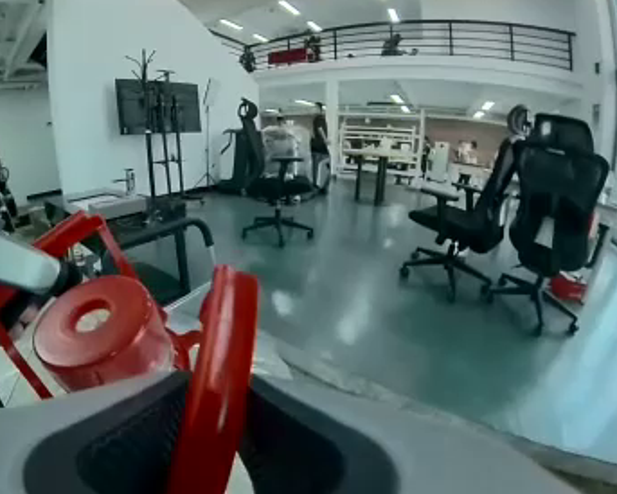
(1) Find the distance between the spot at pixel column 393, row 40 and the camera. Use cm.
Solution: 537.5 cm
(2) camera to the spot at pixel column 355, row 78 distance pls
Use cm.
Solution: 578.8 cm
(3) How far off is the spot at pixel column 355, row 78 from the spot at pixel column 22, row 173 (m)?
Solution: 7.242 m
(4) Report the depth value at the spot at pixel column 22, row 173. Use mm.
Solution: 3009 mm
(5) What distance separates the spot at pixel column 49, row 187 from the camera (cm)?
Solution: 358.0 cm
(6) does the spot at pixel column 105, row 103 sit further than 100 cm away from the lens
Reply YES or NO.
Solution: YES
